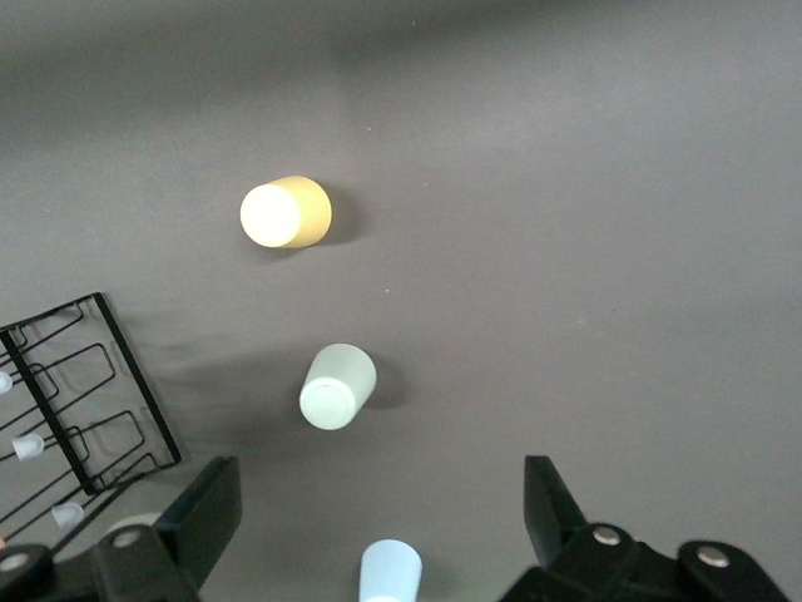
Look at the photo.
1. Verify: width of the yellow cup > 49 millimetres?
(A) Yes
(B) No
A
